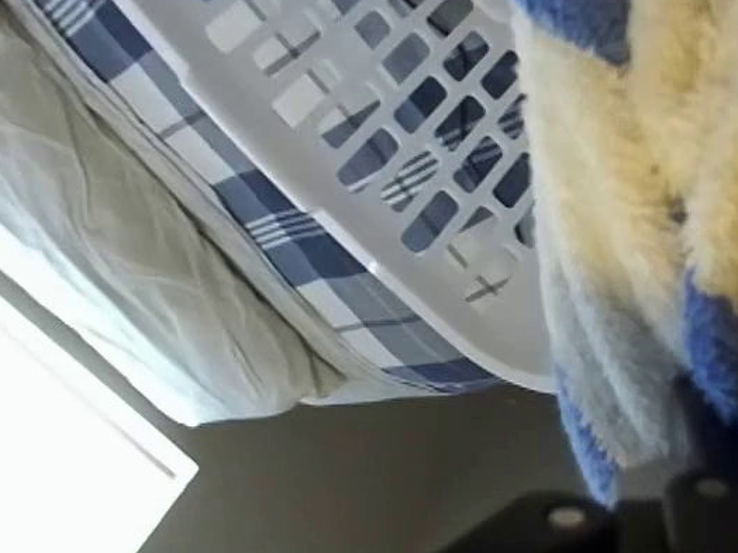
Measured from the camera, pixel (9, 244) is 148.5 cm away.
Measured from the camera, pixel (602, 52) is 14.8 cm away.
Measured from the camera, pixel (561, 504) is 11.9 cm away.
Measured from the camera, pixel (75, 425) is 176.9 cm away.
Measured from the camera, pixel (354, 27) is 84.3 cm away.
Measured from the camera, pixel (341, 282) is 126.9 cm away.
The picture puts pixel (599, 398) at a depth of 16.1 cm.
